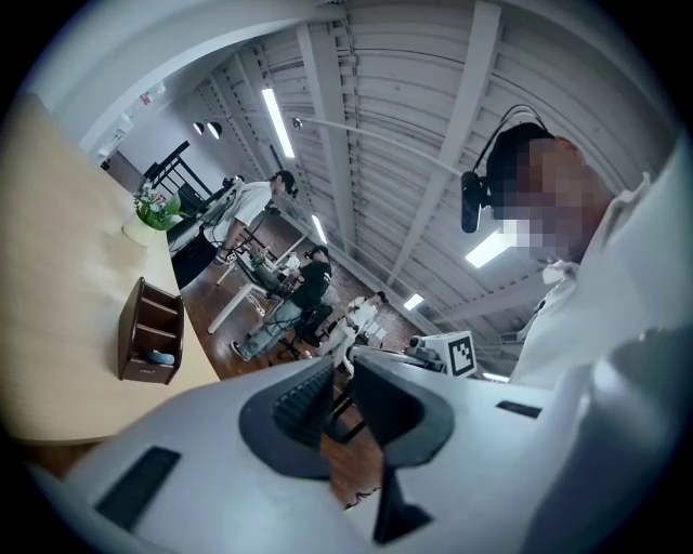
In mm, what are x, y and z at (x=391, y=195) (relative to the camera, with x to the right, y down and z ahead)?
(738, -1305, 2408)

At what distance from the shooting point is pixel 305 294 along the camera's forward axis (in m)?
1.644

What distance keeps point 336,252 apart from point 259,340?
11.976 feet

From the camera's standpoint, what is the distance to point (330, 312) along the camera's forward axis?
2.838 m

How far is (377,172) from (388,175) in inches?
7.67

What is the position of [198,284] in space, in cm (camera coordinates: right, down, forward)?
(-197.8, 10.3, 176.5)

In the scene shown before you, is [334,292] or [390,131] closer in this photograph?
[390,131]

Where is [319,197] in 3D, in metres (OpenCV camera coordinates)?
(-0.683, -2.127, 4.104)

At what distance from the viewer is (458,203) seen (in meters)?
1.652

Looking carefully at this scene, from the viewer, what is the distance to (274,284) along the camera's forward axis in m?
1.646

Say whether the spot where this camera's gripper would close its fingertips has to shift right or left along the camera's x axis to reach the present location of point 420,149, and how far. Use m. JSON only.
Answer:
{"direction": "right", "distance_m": 0.840}

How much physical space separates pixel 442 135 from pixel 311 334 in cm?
315.9

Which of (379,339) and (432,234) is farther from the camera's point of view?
(379,339)

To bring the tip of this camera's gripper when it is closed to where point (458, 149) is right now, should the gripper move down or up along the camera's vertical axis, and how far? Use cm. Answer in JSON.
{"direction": "up", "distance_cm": 108.4}

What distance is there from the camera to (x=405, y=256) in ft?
9.695

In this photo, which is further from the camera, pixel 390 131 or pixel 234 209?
pixel 390 131

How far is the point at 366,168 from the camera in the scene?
7.443 ft

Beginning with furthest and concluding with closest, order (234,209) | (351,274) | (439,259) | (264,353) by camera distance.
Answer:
(351,274), (439,259), (264,353), (234,209)

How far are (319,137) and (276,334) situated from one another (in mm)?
3101

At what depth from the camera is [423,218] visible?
74.31 inches

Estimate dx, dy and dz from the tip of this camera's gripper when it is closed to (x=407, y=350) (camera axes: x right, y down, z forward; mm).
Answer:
(101, 76, 151)

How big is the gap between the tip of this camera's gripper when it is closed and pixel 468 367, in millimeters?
211

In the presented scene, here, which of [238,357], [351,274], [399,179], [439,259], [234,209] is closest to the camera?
[234,209]

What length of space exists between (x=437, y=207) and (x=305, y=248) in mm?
3605

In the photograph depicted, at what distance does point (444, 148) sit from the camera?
1047 mm

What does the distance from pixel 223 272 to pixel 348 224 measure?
9.493 ft

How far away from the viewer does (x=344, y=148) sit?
208.4 cm
